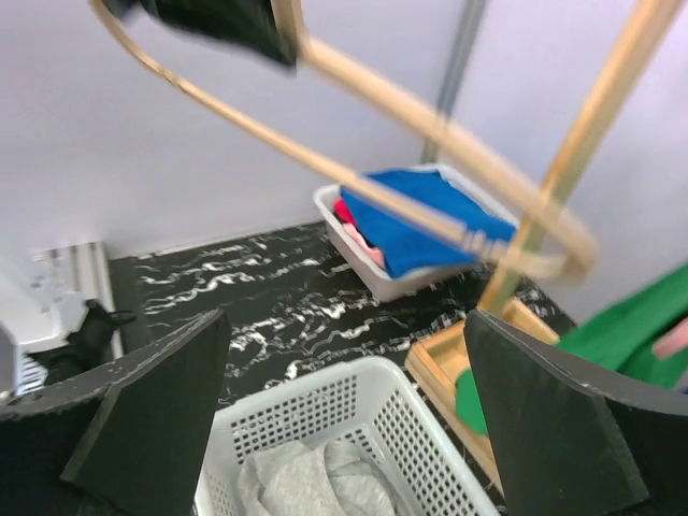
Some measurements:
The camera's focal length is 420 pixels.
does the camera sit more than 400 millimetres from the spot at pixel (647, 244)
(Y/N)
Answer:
Y.
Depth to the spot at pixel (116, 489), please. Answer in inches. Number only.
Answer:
3.1
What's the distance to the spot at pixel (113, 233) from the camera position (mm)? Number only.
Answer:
773
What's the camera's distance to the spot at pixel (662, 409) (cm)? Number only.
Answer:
6.0
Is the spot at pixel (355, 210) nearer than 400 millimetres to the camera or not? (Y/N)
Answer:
N.
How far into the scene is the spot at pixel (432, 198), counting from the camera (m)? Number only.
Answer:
0.818
